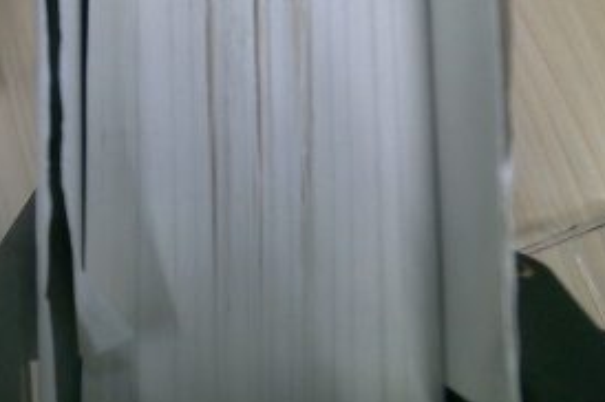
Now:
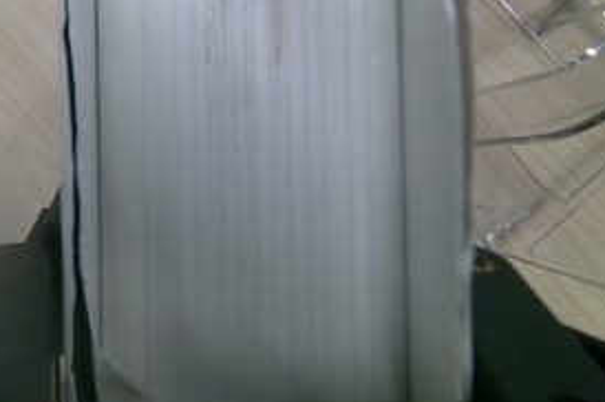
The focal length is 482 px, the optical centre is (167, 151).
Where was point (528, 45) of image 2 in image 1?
out of view
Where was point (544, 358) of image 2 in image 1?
on the gripper
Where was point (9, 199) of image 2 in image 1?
out of view
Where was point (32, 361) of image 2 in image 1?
on the gripper
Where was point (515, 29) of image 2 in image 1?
out of view
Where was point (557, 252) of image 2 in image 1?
out of view
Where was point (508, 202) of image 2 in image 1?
out of view
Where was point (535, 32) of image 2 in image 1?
out of view
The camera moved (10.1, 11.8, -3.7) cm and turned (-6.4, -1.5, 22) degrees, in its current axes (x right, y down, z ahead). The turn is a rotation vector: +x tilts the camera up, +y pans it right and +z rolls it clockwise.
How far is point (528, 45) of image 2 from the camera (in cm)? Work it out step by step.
Same point in image 1: out of view, so can't triangulate
Depth by eye ≈ 27.5 cm
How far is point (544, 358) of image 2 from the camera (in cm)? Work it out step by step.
Same point in image 1: it moves with the camera, so can't triangulate
Depth by eye ≈ 5.6 cm
